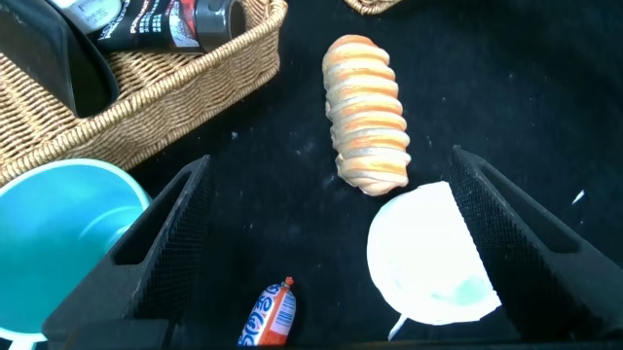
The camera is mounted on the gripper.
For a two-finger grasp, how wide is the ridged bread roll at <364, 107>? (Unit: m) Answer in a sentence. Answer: The ridged bread roll at <364, 107> is approximately 0.058 m in width.
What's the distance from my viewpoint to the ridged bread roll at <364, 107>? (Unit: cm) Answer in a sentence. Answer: The distance between the lens and the ridged bread roll at <364, 107> is 24.5 cm.
